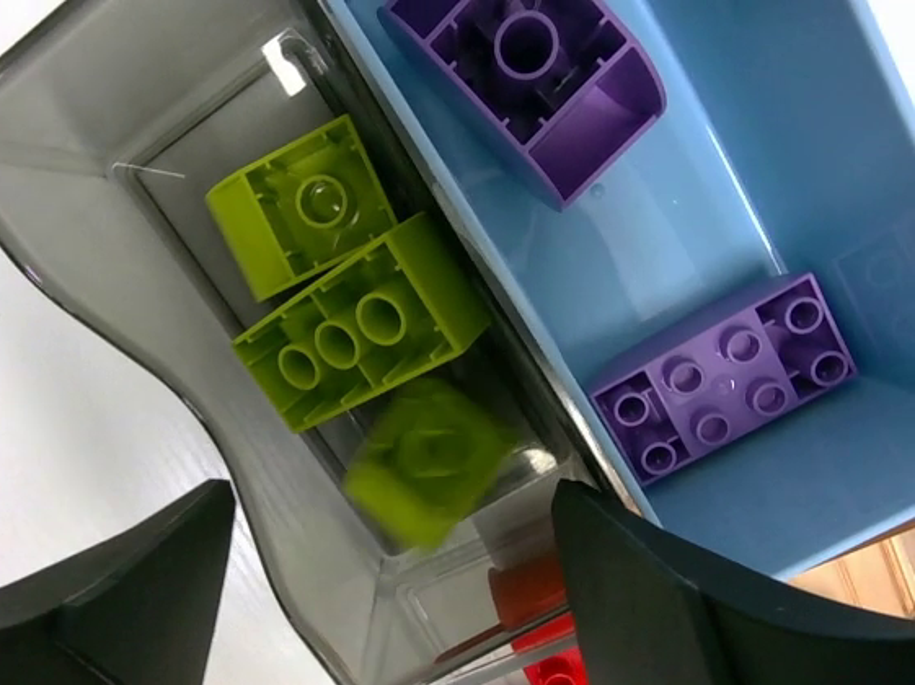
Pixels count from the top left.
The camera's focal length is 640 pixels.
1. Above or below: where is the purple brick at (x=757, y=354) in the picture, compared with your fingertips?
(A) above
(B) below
A
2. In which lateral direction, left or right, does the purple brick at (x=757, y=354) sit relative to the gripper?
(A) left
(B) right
B
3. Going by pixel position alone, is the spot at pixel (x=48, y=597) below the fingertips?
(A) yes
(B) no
A
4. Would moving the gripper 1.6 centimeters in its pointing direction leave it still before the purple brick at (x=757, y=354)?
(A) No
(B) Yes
B
